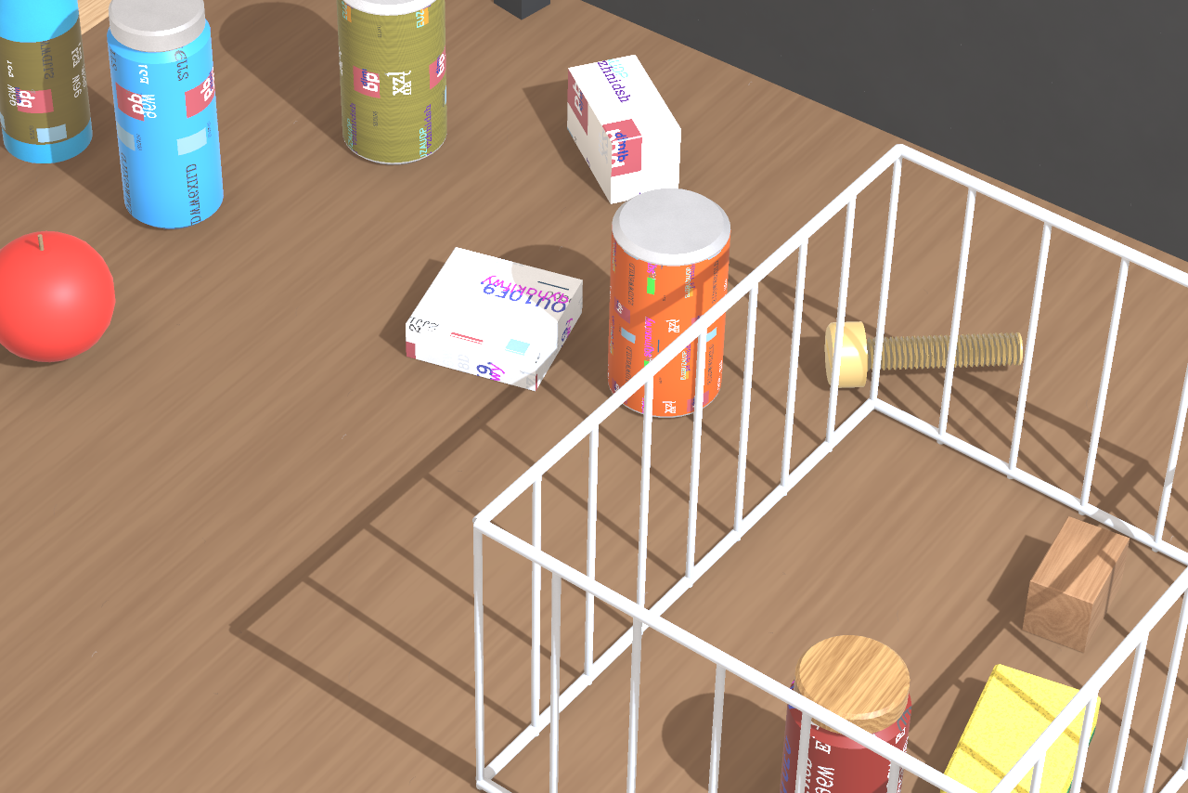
The bolt at (915, 352) from point (175, 609), distance? ~0.45 meters.
Say which is nearer to the lens: the jar at (165, 110) or point (702, 354). Point (702, 354).
Checking: how far is point (411, 100) from my camera right now? ~1.93 meters.
Tell me the distance between the camera and point (150, 22). ~1.82 meters.
Tell me the distance between the camera and the box at (494, 318). ~1.82 meters.
